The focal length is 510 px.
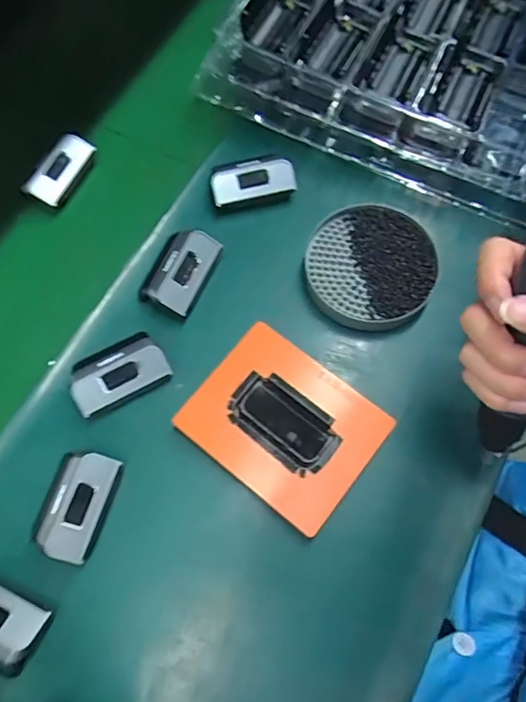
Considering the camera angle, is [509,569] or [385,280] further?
[509,569]

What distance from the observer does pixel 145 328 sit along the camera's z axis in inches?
17.18

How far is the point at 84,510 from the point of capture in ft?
1.222

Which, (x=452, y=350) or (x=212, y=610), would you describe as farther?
(x=452, y=350)

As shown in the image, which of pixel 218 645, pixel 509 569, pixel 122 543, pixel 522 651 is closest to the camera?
pixel 218 645

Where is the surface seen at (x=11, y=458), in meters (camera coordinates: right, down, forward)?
(-0.206, 0.088, 0.419)

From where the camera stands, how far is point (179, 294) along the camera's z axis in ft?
1.408

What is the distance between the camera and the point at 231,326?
0.452 metres

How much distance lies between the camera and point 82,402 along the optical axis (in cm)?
39.8

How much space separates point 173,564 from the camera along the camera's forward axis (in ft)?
1.264

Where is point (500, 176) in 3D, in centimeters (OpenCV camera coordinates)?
(20.6, -15.1, 44.3)

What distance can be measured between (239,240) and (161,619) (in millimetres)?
321

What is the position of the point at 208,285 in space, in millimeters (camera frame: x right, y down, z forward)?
(-49, -59, 457)

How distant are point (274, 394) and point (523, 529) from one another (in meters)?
0.280

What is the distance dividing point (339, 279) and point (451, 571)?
9.61 inches

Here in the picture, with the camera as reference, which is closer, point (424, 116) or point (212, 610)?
point (212, 610)

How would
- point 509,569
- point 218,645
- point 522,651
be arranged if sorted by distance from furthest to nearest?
point 509,569, point 522,651, point 218,645

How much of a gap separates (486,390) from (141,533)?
0.274 m

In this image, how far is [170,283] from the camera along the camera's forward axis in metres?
0.427

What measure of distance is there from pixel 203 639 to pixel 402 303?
29.9 cm

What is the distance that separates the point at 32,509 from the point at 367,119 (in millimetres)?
434

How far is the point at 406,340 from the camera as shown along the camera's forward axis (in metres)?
0.429

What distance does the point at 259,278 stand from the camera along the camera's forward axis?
0.477 metres
